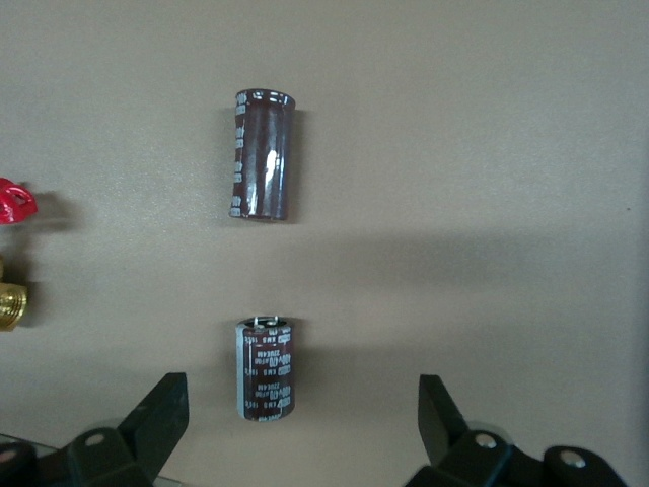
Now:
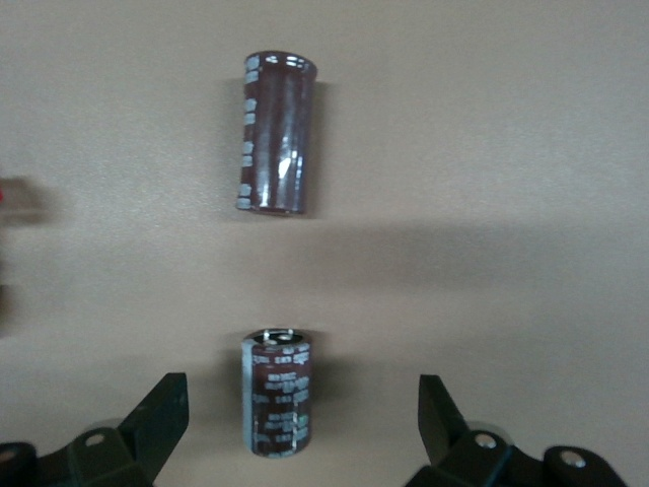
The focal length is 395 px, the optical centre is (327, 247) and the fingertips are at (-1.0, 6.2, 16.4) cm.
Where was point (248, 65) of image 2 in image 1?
[238, 100]
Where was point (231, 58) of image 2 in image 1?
[225, 91]
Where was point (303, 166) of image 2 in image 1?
[284, 181]
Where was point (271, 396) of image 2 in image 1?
[259, 369]
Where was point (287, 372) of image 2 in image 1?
[272, 350]
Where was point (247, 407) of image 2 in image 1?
[240, 379]
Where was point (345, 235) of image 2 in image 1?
[322, 238]
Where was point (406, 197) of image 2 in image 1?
[373, 205]
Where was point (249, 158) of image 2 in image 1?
[240, 175]
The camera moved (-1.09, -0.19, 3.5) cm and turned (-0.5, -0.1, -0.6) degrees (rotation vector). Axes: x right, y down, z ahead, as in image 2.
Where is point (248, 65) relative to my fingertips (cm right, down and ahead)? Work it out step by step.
Match in image 1: (238, 100)
Lens distortion: small
With the camera's turn undone = (238, 100) rotated by (0.5, 0.1, 0.6) degrees = (240, 95)
Disparity in y = 95 - 65 = 30 px
Pixels from centre = 95 - 247 = -152 px
Depth = (focal length * move down - pixels from centre * move ahead) / disparity = (395 * (-0.19) - (-152) * 3.5) / 30 = (-75.05 - (-532)) / 30 = 456.95 / 30 = 15.2 cm
Right of the camera = (x - centre x) * depth / focal length = (248 - 327) * 15.2 / 395 = -3.0 cm
Down from the camera = (y - centre y) * depth / focal length = (65 - 247) * 15.2 / 395 = -7.0 cm
Offset = (right, down, depth) - fingertips = (-3.0, -7.0, 15.2) - (-1.0, 6.2, 16.4) = (-2.0, -13.2, -1.2) cm
Between the fingers? no
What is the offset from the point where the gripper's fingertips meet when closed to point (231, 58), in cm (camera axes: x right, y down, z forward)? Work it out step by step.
Match in image 1: (225, 91)
Lens distortion: small
With the camera's turn undone = (225, 91) rotated by (0.5, 0.1, 0.6) degrees = (227, 86)
Disparity in y = 86 - 58 = 28 px
Pixels from centre = 86 - 247 = -161 px
Depth = (focal length * move down - pixels from centre * move ahead) / disparity = (395 * (-0.19) - (-161) * 3.5) / 28 = (-75.05 - (-563.5)) / 28 = 488.45 / 28 = 17.4 cm
Right of the camera = (x - centre x) * depth / focal length = (231 - 327) * 17.4 / 395 = -4.2 cm
Down from the camera = (y - centre y) * depth / focal length = (58 - 247) * 17.4 / 395 = -8.3 cm
Offset = (right, down, depth) - fingertips = (-4.2, -8.3, 17.4) - (-1.0, 6.2, 16.4) = (-3.2, -14.5, 1.0) cm
Between the fingers? no
